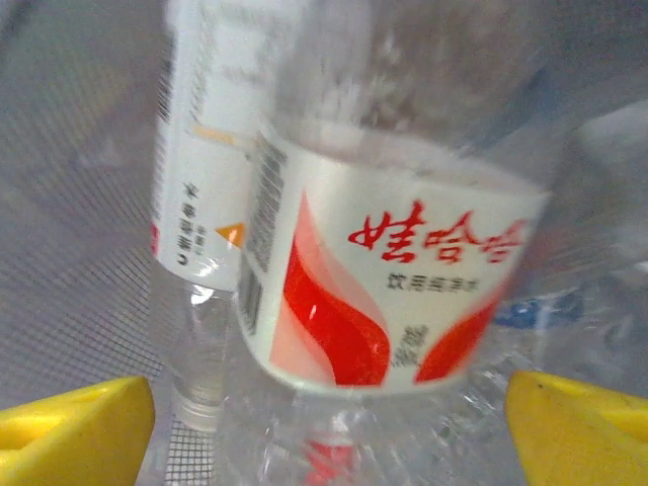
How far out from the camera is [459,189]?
69 millimetres

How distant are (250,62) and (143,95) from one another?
0.056 meters

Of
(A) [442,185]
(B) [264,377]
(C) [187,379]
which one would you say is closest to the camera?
(A) [442,185]

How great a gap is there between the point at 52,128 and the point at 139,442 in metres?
0.104

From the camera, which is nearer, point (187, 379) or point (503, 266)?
point (503, 266)

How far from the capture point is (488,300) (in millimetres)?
87

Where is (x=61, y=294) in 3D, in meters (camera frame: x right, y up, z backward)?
(-0.093, -0.018, -0.138)

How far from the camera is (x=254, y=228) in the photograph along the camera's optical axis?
3.39 inches

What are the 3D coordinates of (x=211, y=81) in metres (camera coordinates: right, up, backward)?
(-0.032, 0.045, -0.109)

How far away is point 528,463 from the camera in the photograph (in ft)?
0.280

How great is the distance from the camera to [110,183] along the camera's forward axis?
15.0cm

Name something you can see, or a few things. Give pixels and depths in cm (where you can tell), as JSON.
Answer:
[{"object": "clear bottle", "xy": [396, 293]}, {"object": "white-labelled bottle", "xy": [197, 152], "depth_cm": 11.8}]

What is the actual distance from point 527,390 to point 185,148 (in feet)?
0.362

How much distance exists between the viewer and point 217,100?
11.2cm

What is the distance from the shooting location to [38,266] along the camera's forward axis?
13.2 cm

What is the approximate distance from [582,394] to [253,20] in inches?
4.55

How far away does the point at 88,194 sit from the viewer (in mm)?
144

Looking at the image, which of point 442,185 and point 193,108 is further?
point 193,108
